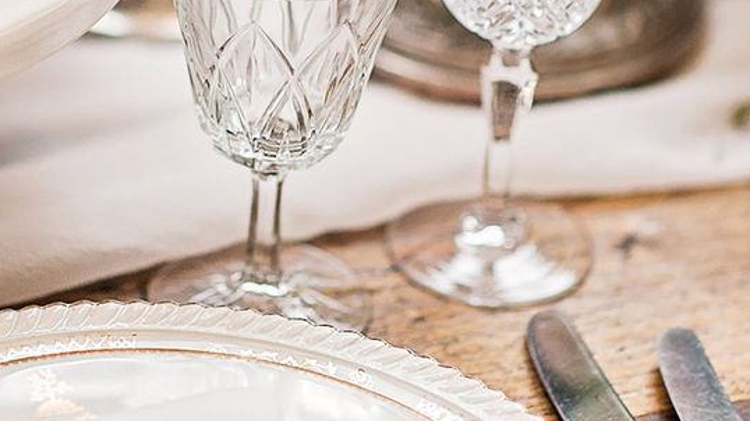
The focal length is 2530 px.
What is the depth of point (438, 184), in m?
0.817
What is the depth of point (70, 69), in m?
0.855
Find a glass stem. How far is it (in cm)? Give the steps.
Location: (502, 119)
Endpoints: (494, 220), (510, 49)
Span in the image = sqrt((510 - 494)^2 + (220 - 49)^2) = 172 px
True span ≈ 5.2 cm
Depth = focal length * true span / span in the image = 2530 * 5.2 / 172 = 76.5 cm
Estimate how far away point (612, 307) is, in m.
0.767
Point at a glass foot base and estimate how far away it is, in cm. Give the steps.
Location: (280, 296)
Endpoints: (152, 279), (367, 296)
Span in the image = sqrt((367 - 152)^2 + (296 - 279)^2) = 216 px
True span ≈ 6.5 cm
Depth = focal length * true span / span in the image = 2530 * 6.5 / 216 = 76.1 cm
